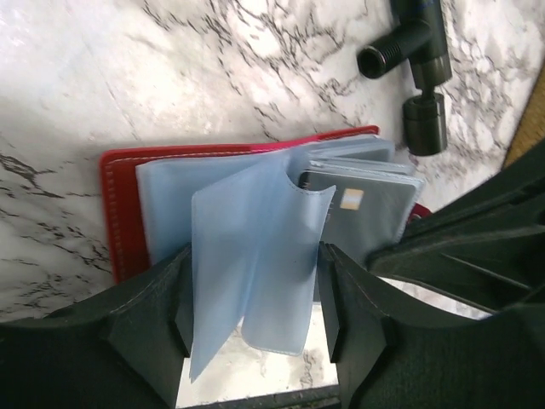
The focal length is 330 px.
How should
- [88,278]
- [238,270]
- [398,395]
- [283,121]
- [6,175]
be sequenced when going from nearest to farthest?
1. [398,395]
2. [6,175]
3. [88,278]
4. [238,270]
5. [283,121]

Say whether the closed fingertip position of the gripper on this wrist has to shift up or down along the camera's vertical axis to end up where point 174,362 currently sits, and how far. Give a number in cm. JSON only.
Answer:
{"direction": "down", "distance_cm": 3.2}

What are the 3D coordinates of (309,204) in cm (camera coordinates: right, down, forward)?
(1.4, -0.2, 14.2)

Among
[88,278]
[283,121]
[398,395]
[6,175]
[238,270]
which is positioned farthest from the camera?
[283,121]

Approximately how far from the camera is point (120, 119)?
125 millimetres

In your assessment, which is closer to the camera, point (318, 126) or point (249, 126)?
point (249, 126)

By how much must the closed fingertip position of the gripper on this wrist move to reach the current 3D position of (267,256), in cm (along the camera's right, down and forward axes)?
(0.3, 0.3, 0.4)

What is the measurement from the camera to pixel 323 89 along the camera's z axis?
189 millimetres

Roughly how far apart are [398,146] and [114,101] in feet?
0.679

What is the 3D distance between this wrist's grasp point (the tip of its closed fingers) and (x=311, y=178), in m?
0.040

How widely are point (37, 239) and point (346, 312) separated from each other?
0.358ft

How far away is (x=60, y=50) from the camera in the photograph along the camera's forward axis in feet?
0.352

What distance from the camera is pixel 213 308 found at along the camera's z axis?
149mm

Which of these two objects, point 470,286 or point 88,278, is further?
point 470,286

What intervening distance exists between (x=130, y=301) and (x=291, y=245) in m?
0.078

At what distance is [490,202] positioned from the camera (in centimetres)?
16.0

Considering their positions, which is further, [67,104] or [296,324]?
[296,324]

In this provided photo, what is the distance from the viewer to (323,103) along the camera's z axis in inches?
7.57

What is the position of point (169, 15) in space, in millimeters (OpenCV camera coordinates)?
(-40, -73, 126)

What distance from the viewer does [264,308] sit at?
0.530 ft

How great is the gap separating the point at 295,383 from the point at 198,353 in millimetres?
131

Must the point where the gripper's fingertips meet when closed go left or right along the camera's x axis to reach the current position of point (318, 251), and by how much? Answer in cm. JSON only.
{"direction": "right", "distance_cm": 2.6}

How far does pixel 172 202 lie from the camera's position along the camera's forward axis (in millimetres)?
131

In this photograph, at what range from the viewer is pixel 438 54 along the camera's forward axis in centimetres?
20.9

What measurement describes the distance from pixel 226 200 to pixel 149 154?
3.5 centimetres

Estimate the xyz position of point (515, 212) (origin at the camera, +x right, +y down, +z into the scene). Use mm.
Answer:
(110, 2, 151)

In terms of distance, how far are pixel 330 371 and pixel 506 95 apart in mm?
363
